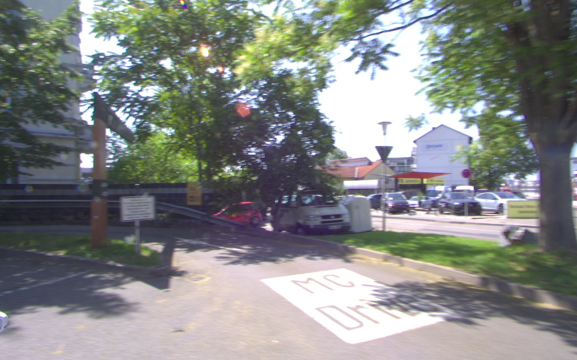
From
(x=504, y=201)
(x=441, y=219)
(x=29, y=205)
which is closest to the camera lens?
(x=29, y=205)

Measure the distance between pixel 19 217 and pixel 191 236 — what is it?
7405mm

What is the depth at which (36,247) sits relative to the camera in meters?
6.82

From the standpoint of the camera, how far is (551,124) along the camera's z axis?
5444 millimetres

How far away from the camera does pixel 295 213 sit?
38.9ft

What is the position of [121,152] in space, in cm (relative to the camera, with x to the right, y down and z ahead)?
(-914, -145, 1754)

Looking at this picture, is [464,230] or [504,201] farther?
[504,201]

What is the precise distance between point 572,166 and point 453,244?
2.88 m

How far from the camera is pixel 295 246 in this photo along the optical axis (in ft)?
26.8

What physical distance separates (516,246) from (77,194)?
47.5 ft

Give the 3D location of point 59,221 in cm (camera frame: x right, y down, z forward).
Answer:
(-856, 149, 1196)

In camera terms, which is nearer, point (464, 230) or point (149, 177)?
point (464, 230)

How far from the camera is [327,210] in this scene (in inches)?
438

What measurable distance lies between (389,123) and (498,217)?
13309mm

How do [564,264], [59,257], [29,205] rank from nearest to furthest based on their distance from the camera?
[564,264], [59,257], [29,205]

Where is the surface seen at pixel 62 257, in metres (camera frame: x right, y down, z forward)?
(-4.44, 1.46, 6.24)

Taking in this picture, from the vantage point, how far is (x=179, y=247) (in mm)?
7940

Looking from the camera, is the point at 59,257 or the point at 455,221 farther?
the point at 455,221

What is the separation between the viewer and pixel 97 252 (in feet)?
20.6

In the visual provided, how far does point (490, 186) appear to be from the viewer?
6514 cm

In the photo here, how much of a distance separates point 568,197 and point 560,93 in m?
1.69

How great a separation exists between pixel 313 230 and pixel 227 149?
392 centimetres

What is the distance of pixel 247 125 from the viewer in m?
8.99
